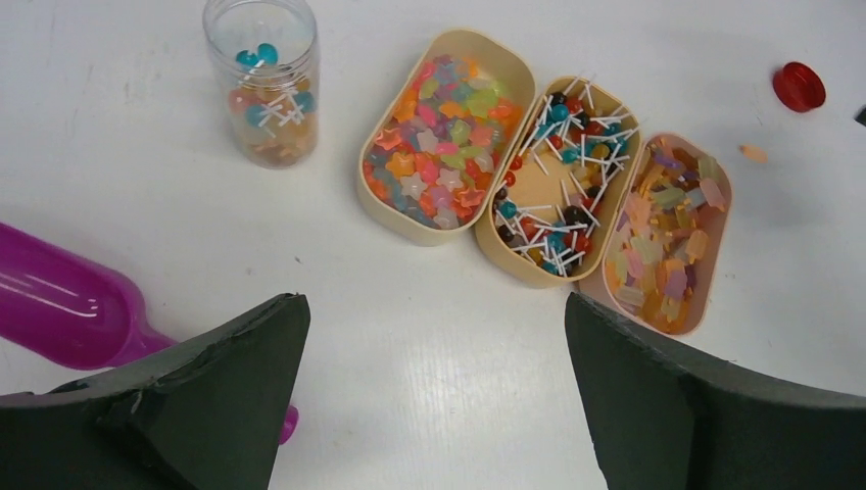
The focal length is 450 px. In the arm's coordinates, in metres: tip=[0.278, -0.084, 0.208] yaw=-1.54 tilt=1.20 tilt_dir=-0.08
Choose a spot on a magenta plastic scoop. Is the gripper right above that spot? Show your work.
Magenta plastic scoop: pixel (70, 301)
Going straight down, the gripper lands at: (363, 349)
Error right in the image ≈ -0.176 m
Error up in the image ≈ 0.019 m
Image right, in the arm's axes = (cos(yaw), sin(yaw)) = (cos(-1.54), sin(-1.54)) = (0.031, -1.000)
Image up, in the arm's axes = (-sin(yaw), cos(yaw)) = (1.000, 0.031)
Move = error right · image right + error up · image up = -0.176 · (0.031, -1.000) + 0.019 · (1.000, 0.031) = (0.014, 0.177) m
Goal = tip + move = (0.278, -0.084) + (0.014, 0.177) = (0.292, 0.093) m
Distance to move = √(0.014² + 0.177²) = 0.178 m
Lined up (within 0.02 m)? 0.178 ≥ 0.02, so no
